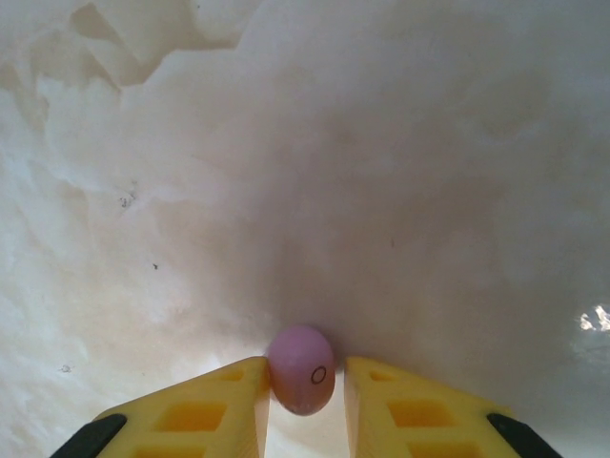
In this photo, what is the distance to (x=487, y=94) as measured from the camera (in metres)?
0.07

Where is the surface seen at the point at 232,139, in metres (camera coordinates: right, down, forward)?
(-0.017, -0.021, 0.086)

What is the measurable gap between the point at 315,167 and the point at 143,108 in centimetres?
4.6

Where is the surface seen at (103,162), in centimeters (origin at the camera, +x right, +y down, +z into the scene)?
(-5.5, -1.9, 10.2)

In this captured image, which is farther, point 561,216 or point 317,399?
point 317,399

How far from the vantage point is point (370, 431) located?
0.202ft

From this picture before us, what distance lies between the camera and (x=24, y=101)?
0.10 meters

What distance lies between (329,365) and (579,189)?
6.2cm

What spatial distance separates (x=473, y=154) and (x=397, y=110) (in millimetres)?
16

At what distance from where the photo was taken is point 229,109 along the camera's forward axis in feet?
0.27

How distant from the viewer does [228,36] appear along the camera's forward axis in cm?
7.8

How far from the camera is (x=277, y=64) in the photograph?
0.08 meters

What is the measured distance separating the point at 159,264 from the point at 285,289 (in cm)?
3.9

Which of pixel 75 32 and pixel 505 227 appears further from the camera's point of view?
pixel 75 32

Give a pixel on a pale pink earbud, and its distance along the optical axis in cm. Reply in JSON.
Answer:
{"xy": [302, 366], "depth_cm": 8.6}

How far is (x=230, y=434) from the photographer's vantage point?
0.192 feet

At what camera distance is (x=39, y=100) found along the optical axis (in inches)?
4.06

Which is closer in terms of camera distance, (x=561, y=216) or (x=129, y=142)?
(x=561, y=216)
